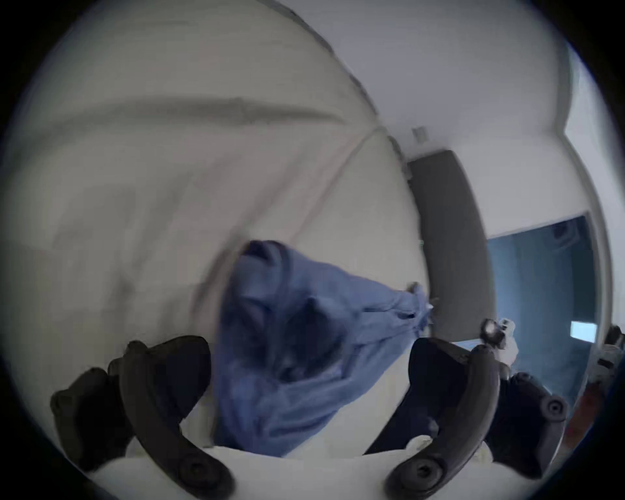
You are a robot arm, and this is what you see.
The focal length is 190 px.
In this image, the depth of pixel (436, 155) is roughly 48 inches.
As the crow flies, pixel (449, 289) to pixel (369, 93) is 54 inches.
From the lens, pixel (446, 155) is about 45 inches away.
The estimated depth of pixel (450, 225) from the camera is 42 inches.
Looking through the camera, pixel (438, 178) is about 47 inches away.
